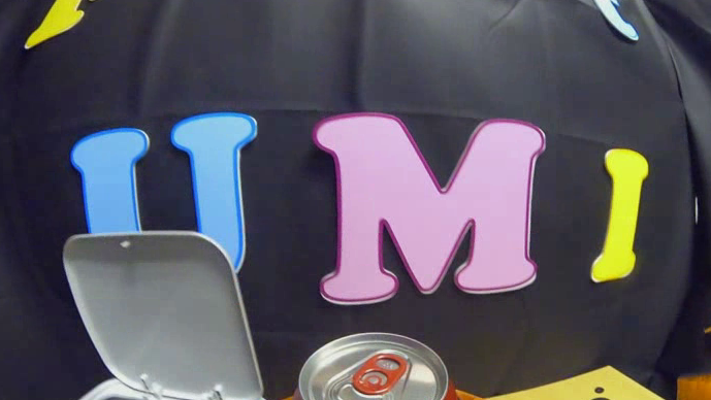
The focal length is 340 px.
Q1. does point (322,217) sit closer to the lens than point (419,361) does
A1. Nope.

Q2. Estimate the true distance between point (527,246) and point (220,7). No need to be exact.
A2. 68 centimetres.

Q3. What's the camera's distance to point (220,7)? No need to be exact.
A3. 42 centimetres.

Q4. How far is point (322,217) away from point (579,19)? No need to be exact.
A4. 71 centimetres.

